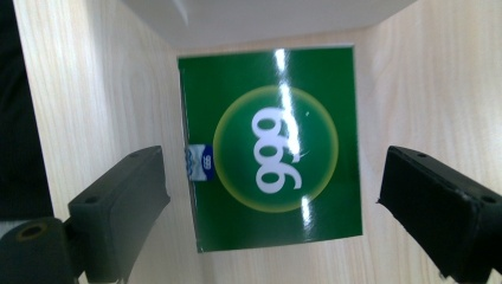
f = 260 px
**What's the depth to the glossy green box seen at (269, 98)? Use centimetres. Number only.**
11.0

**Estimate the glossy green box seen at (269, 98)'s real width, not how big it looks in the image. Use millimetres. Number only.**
63

